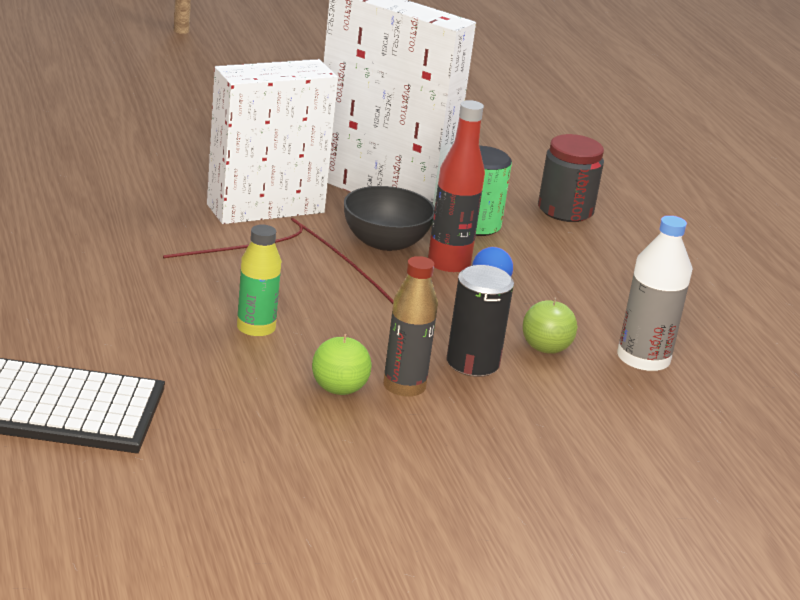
Give me the depth of the bowl seen at (388, 212). Answer: 2.19 m
Depth estimate for the bottle seen at (259, 283), please. Answer: 1.86 m
point (397, 303) further from lens than point (203, 125)
Yes or no? Answer: No
How far is it from the bottle seen at (259, 283) over to the bowl seen at (388, 212)? Answer: 0.37 m
Tell me which of the box seen at (270, 140) and point (416, 454) sits nearer to the lens. Answer: Point (416, 454)
Next: point (531, 338) or point (51, 429), which is closer to the camera? Answer: Point (51, 429)
Is point (659, 354) less than 3 m out from the lens? Yes or no? Answer: Yes
